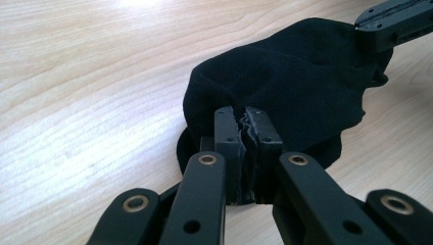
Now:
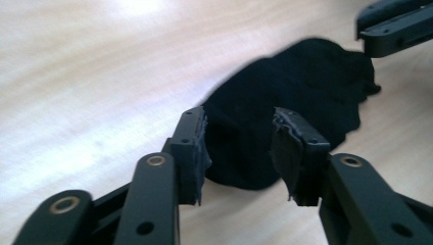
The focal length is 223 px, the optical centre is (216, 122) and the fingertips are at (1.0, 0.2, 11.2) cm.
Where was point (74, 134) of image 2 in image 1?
[67, 155]
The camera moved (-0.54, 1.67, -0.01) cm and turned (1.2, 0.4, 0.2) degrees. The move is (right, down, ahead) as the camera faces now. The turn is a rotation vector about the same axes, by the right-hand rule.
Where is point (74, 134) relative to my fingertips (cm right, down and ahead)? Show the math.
Match in image 1: (67, 155)
Lens distortion: small
Without the rotation = (67, 155) rotated by (-1.2, -0.4, -0.2) degrees = (64, 160)
Disparity in y = 160 - 134 = 26 px
Pixels from centre = 160 - 122 = 38 px
Depth = (focal length * move down - pixels from centre * move ahead) / disparity = (223 * 1.67 - 38 * (-0.01)) / 26 = (372.41 - (-0.38)) / 26 = 372.79 / 26 = 14.3 cm
Right of the camera: about -9.3 cm
Down from the camera: about 0.8 cm
From the fingertips = (right, down, depth) - fingertips = (-9.3, 0.8, 14.3) - (1.0, 0.2, 11.2) = (-10.3, 0.6, 3.1) cm
Between the fingers? no
